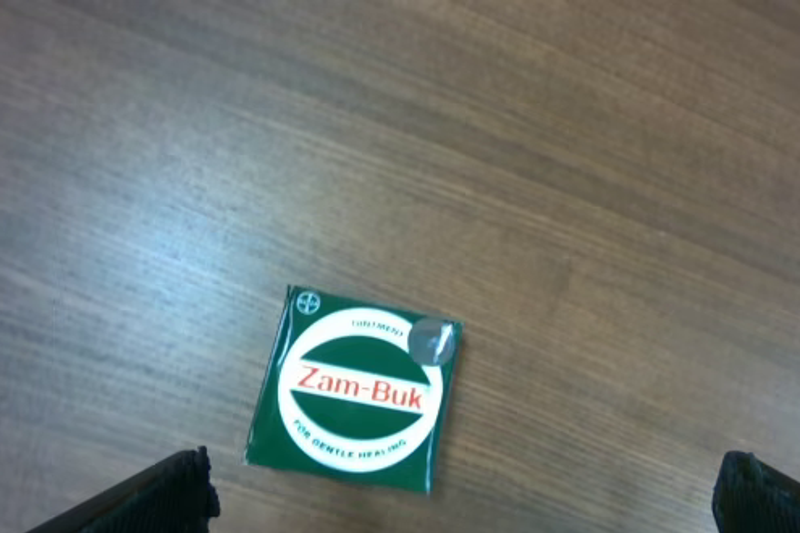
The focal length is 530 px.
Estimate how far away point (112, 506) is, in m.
0.071
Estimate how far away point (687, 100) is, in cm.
26.5
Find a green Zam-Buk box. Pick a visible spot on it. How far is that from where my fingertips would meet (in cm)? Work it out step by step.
Where the fingertips would meet: at (461, 478), depth ~ 9.5 cm
Green Zam-Buk box: at (356, 390), depth ~ 17.9 cm
Ahead = object depth - fingertip depth = 17.9 - 9.5 = 8.4 cm
Right of the fingertips ~ -3.7 cm
Down from the fingertips ~ 0.0 cm
Total distance = sqrt(ahead**2 + right**2 + down**2) = sqrt(8.4**2 + (-3.7)**2 + 0.0**2) = 9.2 cm
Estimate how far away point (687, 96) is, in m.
0.265
